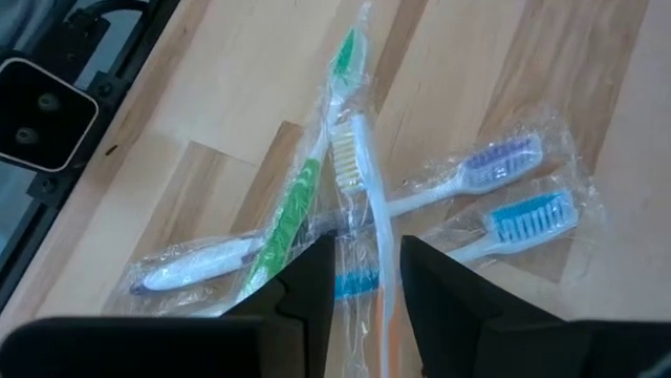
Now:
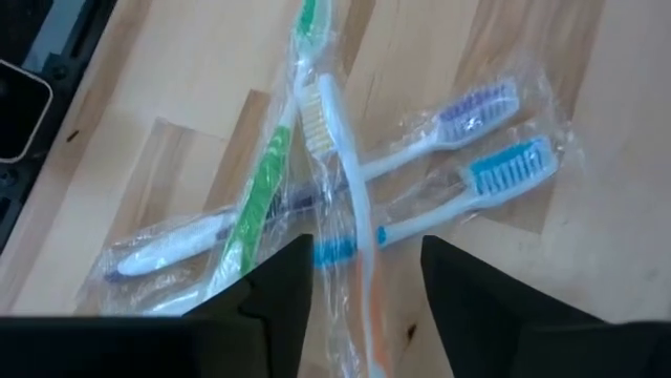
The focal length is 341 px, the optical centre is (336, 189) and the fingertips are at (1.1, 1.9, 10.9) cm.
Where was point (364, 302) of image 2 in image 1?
[383, 336]
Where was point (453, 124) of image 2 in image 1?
[478, 172]
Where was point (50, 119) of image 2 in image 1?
[93, 133]
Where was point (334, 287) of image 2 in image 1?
[354, 320]
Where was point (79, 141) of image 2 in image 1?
[116, 156]
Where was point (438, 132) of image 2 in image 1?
[463, 178]
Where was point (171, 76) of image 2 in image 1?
[208, 101]
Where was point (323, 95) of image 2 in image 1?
[355, 135]
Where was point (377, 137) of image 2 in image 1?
[404, 176]
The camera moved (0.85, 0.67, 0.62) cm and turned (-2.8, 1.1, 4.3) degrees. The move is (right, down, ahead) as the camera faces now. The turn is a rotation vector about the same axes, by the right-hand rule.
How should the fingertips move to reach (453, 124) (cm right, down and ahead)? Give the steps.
In image 1: (478, 172)
Lens distortion: small
With the camera's turn undone = (478, 172) rotated by (2.8, -1.1, -4.3) degrees = (469, 145)
Disparity in y = 145 - 124 = 21 px
Pixels from centre = 145 - 189 = -44 px
Depth = (focal length * move down - pixels from centre * move ahead) / disparity = (341 * 0.67 - (-44) * 0.62) / 21 = (228.47 - (-27.28)) / 21 = 255.75 / 21 = 12.2 cm
Right of the camera = (x - centre x) * depth / focal length = (453 - 336) * 12.2 / 341 = 4.2 cm
Down from the camera = (y - centre y) * depth / focal length = (124 - 189) * 12.2 / 341 = -2.3 cm
From the fingertips = (right, down, depth) - fingertips = (4.2, -2.3, 12.2) - (1.1, 1.9, 10.9) = (3.1, -4.2, 1.3) cm
Between the fingers? no
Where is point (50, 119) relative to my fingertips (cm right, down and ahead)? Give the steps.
In image 1: (93, 133)
Lens distortion: small
With the camera's turn undone = (93, 133) rotated by (2.8, -1.1, -4.3) degrees = (77, 134)
Disparity in x = 77 - 50 = 27 px
Pixels from centre = 77 - 336 = -259 px
Depth = (focal length * move right - pixels from centre * move ahead) / disparity = (341 * 0.85 - (-259) * 0.62) / 27 = (289.85 - (-160.58)) / 27 = 450.43 / 27 = 16.7 cm
Right of the camera: about -14.2 cm
Down from the camera: about -3.5 cm
From the fingertips = (right, down, depth) - fingertips = (-14.2, -3.5, 16.7) - (1.1, 1.9, 10.9) = (-15.3, -5.4, 5.8) cm
Between the fingers? no
